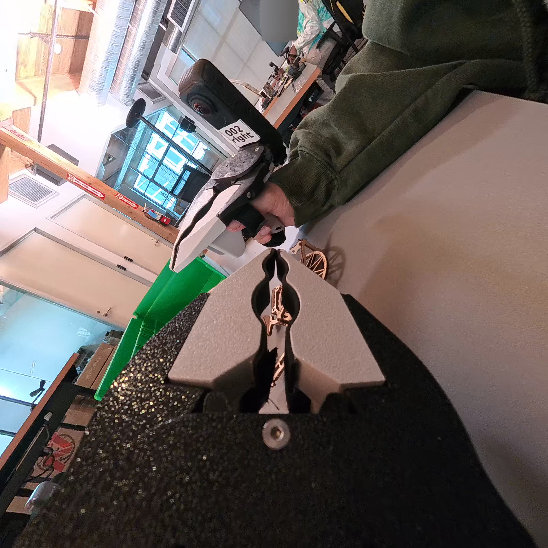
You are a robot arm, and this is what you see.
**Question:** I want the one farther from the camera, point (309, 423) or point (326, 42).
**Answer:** Point (326, 42) is further.

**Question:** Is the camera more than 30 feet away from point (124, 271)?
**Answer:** No

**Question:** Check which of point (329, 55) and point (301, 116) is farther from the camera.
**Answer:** Point (329, 55) sits farther back.

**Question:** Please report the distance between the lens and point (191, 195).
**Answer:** About 7.0 feet from the camera.

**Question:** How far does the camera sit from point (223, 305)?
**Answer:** Point (223, 305) sits about 0.3 feet away.

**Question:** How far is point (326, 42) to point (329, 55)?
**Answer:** About 0.4 feet.

